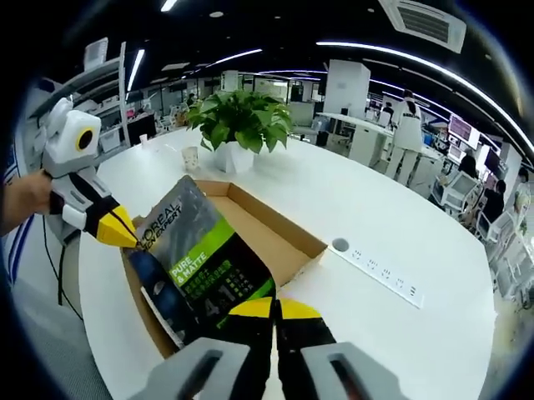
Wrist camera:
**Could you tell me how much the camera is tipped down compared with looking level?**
about 35 deg

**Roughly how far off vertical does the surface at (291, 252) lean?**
about 70 deg

